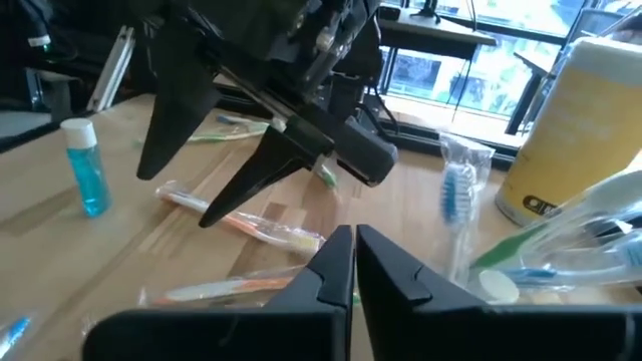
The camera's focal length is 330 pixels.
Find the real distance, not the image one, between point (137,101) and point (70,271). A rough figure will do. Estimated: 15 inches.
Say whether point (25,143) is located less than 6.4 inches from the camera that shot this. no
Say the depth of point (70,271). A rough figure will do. Looks like 10 inches.
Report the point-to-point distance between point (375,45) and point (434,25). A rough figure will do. approx 21 inches
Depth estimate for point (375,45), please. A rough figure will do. Around 19 inches.
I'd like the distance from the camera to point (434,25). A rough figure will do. Close to 35 inches.
